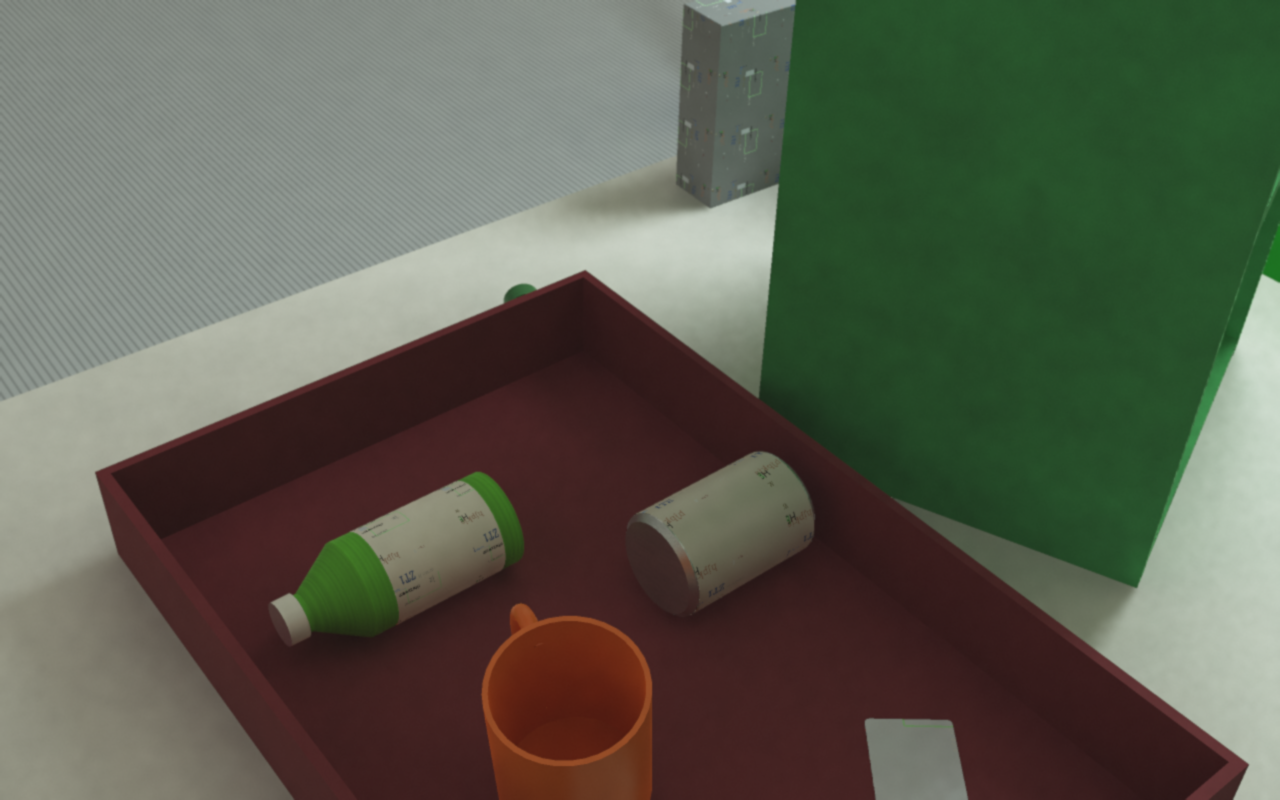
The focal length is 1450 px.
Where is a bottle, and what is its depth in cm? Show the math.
Position in the image: (404, 562)
Opposite edges: (275, 627), (512, 508)
Span in pixels = √((512 − 275)² + (627 − 508)²) = 265 px
True span ≈ 16.6 cm
Depth = focal length × true span / span in pixels = 1450 × 16.6 / 265 = 90.8 cm
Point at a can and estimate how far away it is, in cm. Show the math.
Position in the image: (720, 533)
Opposite edges: (637, 578), (805, 488)
Span in pixels = √((805 − 637)² + (578 − 488)²) = 191 px
True span ≈ 12.5 cm
Depth = focal length × true span / span in pixels = 1450 × 12.5 / 191 = 94.9 cm
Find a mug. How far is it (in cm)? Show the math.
Position in the image: (568, 711)
Opposite edges: (483, 702), (651, 702)
Span in pixels = 651 − 483 = 168 px
True span ≈ 8.9 cm
Depth = focal length × true span / span in pixels = 1450 × 8.9 / 168 = 76.8 cm
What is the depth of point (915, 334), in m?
0.969
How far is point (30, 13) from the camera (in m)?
3.670
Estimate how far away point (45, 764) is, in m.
0.859
